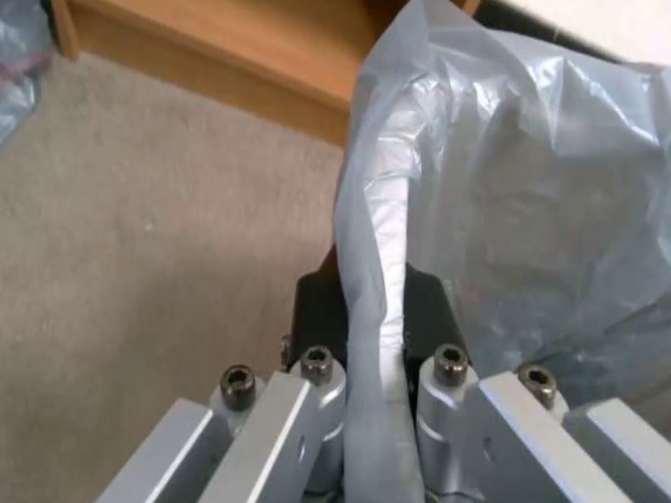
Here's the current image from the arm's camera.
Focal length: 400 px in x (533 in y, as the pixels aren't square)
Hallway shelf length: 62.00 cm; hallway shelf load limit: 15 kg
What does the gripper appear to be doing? Holding a plastic bag by its edge
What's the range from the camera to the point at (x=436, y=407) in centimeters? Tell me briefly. The point at (x=436, y=407) sits 8.9 cm from the camera.
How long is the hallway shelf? The hallway shelf is 62.00 cm long.
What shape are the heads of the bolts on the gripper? Round, with a socket in the middle
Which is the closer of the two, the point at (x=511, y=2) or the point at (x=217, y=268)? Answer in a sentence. Comparing how far the point at (x=511, y=2) and the point at (x=217, y=268) are from the camera, the nearer is the point at (x=217, y=268).
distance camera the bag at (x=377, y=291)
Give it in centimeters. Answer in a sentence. In this image, the depth of the bag at (x=377, y=291) is roughly 11.0 cm.
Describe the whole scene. A metal gripper is holding the gathered edge of a translucent grey plastic bag above a beige carpet. Behind it is a piece of orange-brown wooden furniture, and a bit more clear plastic shows at the upper left. A pale surface is partly visible at the top right.
